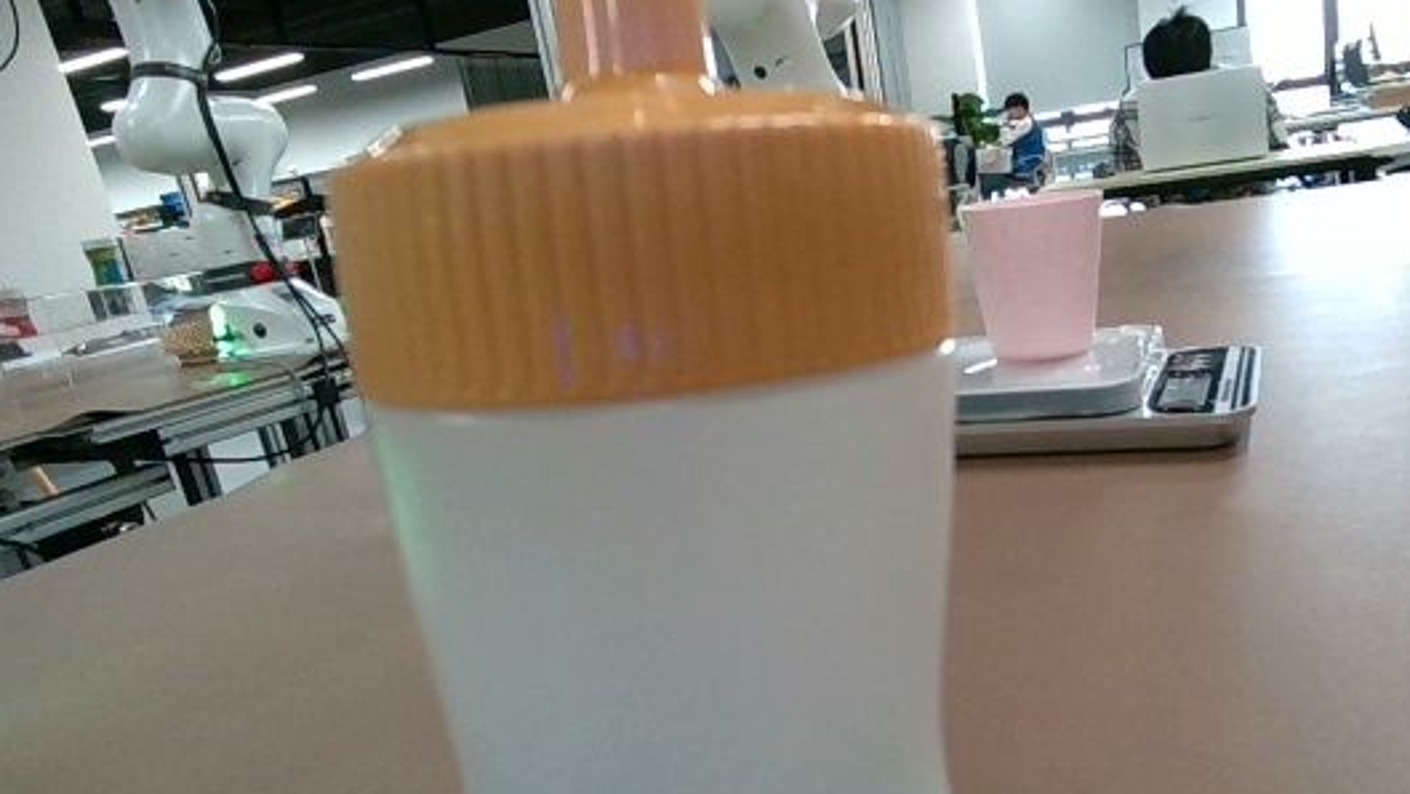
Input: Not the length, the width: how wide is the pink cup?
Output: 6.4 centimetres
